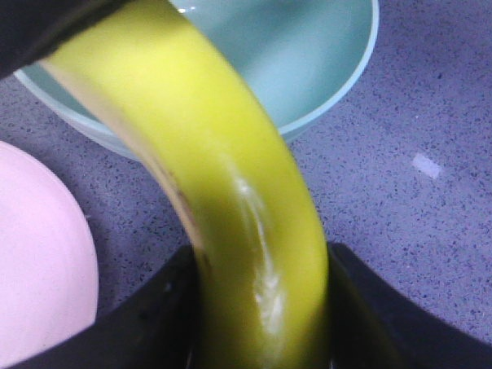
TCP approach distance the plate at (47, 252) ... 3.9 in.
the plate at (47, 252) left-right offset from the jaws ... 4.6 in to the left.
